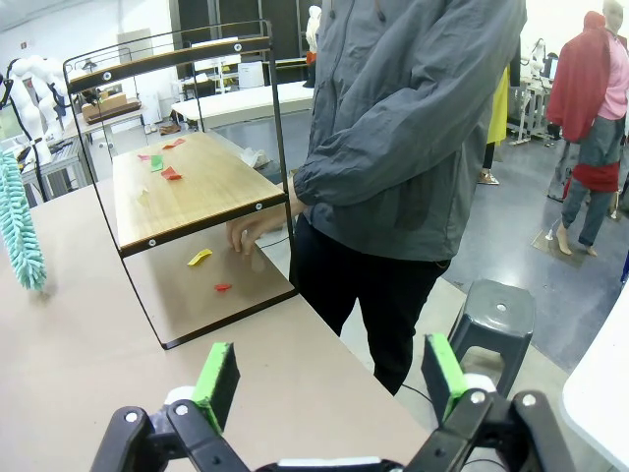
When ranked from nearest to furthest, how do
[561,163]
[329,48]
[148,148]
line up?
[329,48] < [148,148] < [561,163]

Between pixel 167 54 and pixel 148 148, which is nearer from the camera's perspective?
pixel 167 54

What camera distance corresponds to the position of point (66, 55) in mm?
4092

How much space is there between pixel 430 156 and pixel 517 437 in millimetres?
394

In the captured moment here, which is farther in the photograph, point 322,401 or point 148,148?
point 148,148

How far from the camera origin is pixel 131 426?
8.5 centimetres

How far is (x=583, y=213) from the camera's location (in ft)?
7.449

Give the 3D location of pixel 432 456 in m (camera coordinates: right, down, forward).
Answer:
(0.029, 0.051, 0.072)

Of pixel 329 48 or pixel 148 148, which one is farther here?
pixel 148 148

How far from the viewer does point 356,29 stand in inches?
18.81

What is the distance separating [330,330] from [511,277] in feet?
5.464

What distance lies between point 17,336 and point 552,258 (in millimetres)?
2416

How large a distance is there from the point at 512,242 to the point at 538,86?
2894mm

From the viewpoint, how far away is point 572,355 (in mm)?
1241

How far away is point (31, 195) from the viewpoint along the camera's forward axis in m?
1.875

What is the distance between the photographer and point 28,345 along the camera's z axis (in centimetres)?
41.8

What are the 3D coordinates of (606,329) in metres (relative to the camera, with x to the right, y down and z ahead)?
(0.437, 0.125, 0.389)

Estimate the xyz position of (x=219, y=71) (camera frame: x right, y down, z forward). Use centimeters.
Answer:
(-135.6, -249.0, 451.2)

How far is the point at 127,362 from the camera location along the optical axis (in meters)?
0.407

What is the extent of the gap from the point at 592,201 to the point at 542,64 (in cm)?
303.4

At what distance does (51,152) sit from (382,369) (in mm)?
2527

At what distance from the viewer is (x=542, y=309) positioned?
1.507 m

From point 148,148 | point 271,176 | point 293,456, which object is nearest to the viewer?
point 293,456
